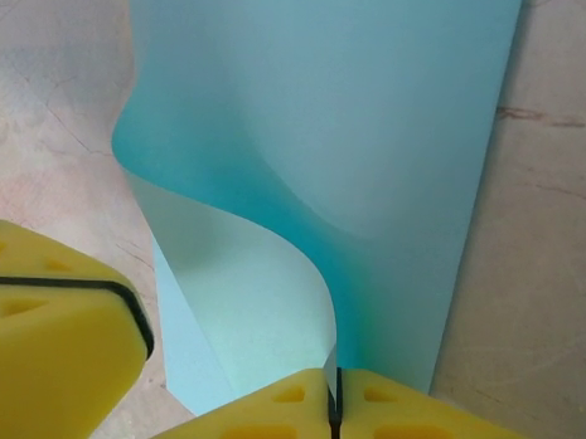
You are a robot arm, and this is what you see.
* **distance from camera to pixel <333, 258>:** 10 cm
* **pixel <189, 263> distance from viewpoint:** 14 cm
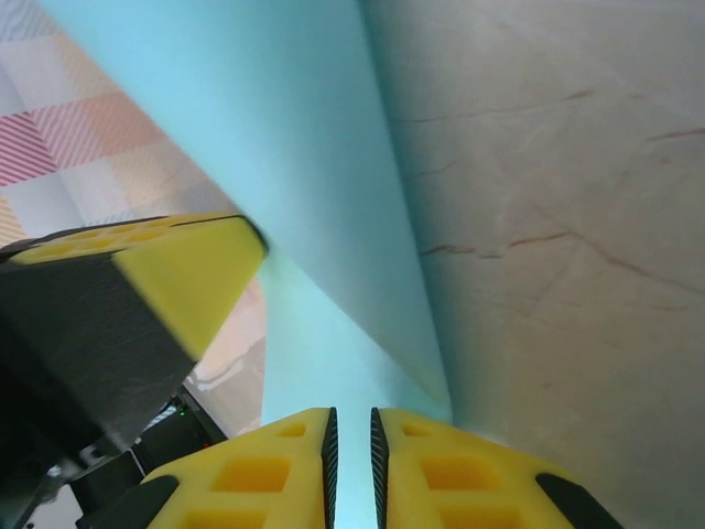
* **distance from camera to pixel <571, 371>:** 7 cm
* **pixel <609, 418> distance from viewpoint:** 6 cm
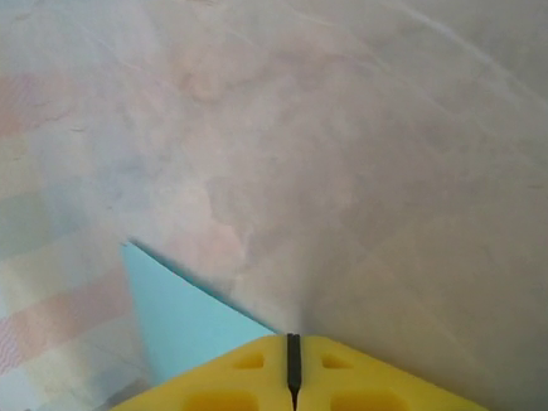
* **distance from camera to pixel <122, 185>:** 14 cm
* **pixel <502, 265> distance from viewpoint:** 6 cm
